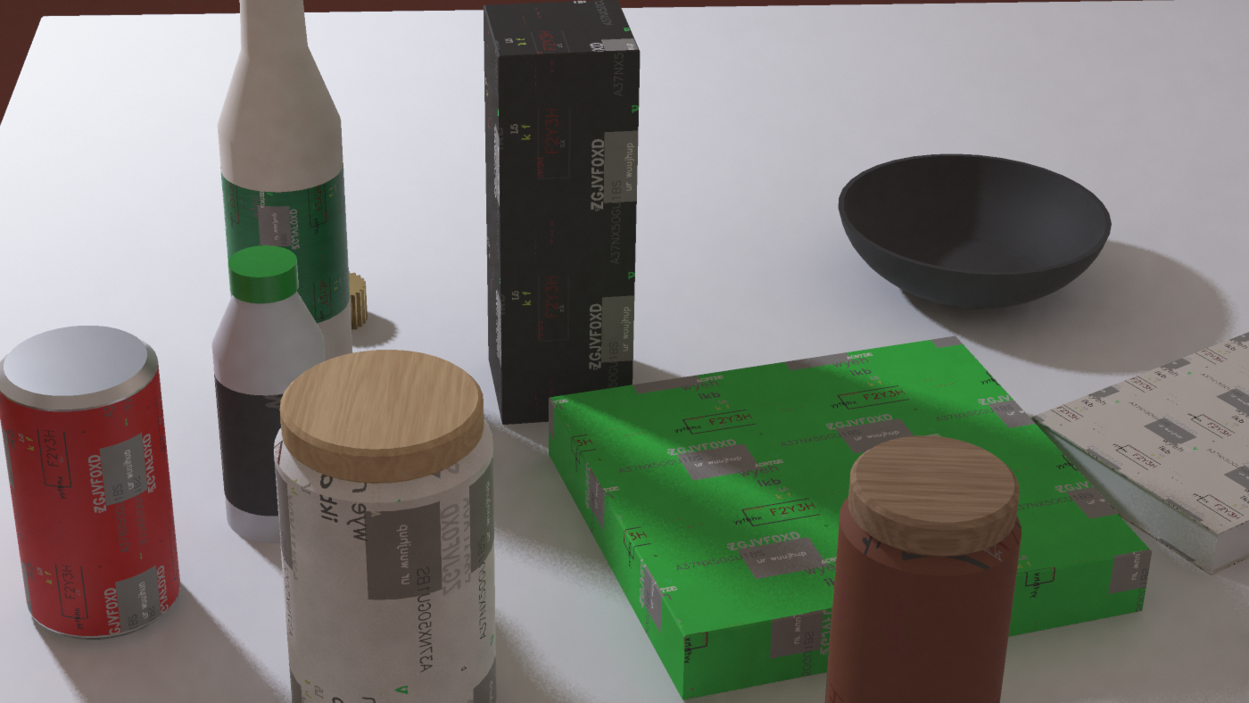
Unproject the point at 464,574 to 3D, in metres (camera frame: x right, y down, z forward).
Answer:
(-0.061, 0.085, 0.850)

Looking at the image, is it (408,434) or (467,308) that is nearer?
(408,434)

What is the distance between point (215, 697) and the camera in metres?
0.921

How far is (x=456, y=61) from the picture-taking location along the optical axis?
151.5 cm

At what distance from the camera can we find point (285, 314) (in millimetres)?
973

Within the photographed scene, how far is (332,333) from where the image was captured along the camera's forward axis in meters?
1.124

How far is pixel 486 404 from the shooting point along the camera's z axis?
3.696 ft

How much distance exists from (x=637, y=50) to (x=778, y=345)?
0.739ft

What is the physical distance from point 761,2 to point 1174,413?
2.914 meters

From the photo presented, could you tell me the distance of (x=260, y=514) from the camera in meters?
1.010

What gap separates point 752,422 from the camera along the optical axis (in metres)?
1.052

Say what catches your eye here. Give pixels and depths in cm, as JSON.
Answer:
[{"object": "jar", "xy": [387, 532], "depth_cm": 82.3}]

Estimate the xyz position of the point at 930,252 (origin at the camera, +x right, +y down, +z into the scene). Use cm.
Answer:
(17.5, -5.6, 127.2)

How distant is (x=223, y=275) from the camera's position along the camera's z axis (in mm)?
1242

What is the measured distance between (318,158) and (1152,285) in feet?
1.580

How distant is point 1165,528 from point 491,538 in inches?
13.52

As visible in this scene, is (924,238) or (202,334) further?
(924,238)

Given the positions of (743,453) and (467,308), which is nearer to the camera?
(743,453)
